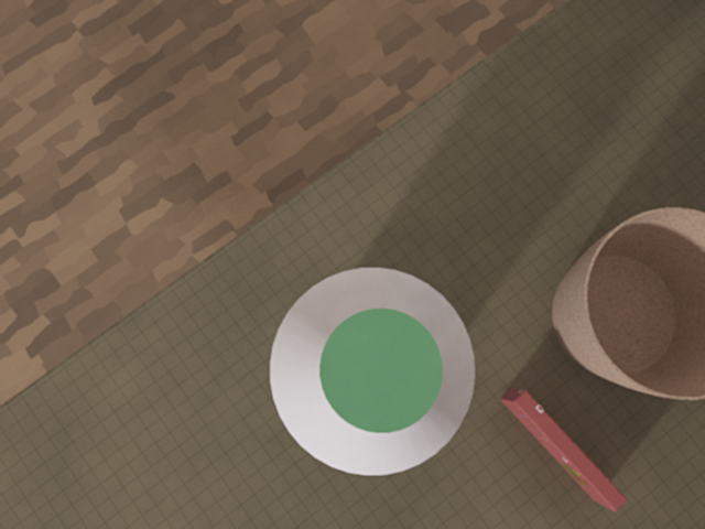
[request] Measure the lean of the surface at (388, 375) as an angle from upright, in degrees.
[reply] 90 deg
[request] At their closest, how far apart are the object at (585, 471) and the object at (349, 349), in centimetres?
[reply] 4.3 cm
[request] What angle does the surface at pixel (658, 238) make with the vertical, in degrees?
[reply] 7 deg
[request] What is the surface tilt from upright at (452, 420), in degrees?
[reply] 27 deg
